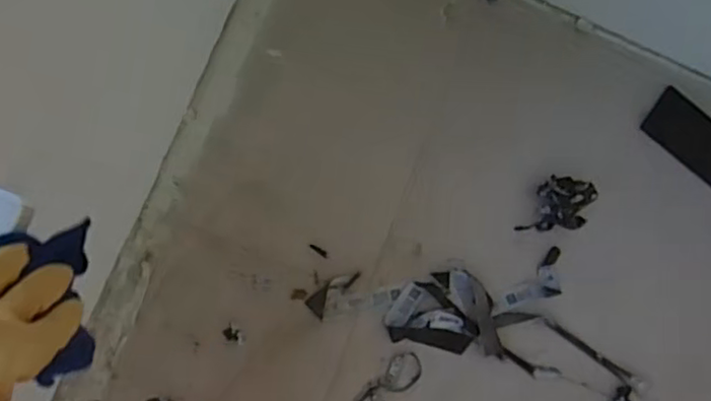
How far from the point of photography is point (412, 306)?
3.510 ft

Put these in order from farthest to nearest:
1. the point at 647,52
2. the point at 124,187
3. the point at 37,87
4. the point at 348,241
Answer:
1. the point at 647,52
2. the point at 348,241
3. the point at 124,187
4. the point at 37,87

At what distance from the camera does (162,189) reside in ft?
3.38

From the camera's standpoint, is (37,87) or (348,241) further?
(348,241)

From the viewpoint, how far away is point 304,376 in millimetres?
1053

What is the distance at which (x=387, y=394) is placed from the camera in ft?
3.48

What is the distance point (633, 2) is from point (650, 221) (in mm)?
397

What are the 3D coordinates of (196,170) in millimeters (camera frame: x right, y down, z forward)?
(-253, -49, 1037)

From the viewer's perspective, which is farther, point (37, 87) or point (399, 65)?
point (399, 65)

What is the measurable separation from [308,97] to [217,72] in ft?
0.50

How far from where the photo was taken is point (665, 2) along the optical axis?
116.5 centimetres

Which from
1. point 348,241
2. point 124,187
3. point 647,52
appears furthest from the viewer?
point 647,52

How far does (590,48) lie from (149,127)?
786 mm

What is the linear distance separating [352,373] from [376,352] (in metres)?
0.05

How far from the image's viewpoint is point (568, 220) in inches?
42.99

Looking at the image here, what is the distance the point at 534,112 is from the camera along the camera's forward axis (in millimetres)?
1134

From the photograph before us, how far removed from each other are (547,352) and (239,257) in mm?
521

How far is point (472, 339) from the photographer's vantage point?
1.07 m

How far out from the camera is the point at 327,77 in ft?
3.57

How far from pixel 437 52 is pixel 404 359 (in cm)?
52.0

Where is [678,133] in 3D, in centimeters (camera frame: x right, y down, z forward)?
(59.4, -12.4, 122.0)

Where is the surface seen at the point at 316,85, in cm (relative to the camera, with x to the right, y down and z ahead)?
(-6.4, -19.0, 108.1)
